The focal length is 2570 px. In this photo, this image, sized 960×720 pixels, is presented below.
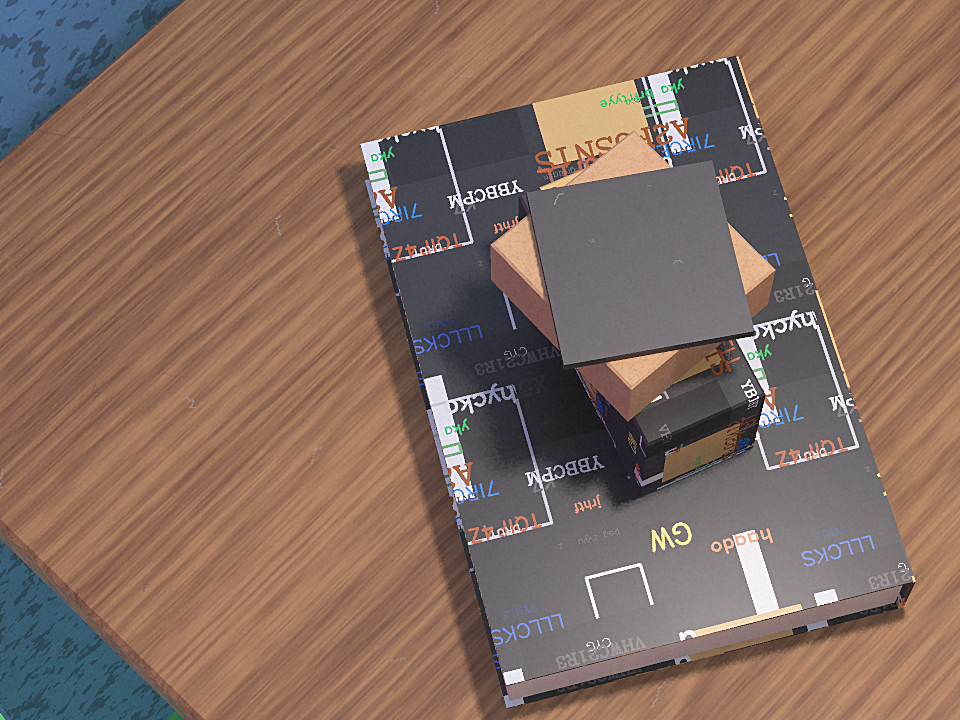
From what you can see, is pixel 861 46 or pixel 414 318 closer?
pixel 414 318

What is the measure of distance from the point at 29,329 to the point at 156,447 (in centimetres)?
6.3

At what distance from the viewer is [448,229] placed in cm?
85.6

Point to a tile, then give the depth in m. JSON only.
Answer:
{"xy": [639, 265], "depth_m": 0.764}

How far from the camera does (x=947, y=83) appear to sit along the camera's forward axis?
0.907 m

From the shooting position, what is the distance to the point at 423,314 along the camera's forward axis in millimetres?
845

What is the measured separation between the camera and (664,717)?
0.822m

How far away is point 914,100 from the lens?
0.905 metres

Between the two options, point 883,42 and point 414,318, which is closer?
point 414,318

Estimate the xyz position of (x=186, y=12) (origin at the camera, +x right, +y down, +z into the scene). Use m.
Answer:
(-0.105, -0.125, 0.922)

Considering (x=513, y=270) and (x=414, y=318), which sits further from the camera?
(x=414, y=318)

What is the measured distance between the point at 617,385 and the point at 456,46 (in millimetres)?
201

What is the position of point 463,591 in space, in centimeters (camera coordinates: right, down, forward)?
(-0.5, 7.6, 83.8)

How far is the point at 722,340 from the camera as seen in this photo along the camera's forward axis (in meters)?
0.757

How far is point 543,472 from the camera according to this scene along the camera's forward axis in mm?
823

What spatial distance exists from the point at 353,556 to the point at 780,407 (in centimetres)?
14.8

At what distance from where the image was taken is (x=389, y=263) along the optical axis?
0.882 metres

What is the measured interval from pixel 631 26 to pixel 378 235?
0.121 m
